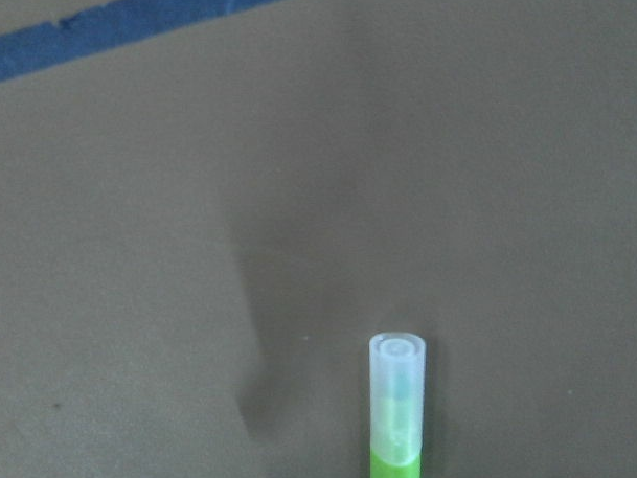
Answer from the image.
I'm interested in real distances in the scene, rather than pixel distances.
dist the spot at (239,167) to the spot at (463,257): 69 mm
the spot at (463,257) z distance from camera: 141 mm
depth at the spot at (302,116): 129 mm
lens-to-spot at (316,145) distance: 131 mm
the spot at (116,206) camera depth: 137 mm
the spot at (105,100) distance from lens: 128 mm
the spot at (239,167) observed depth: 133 mm
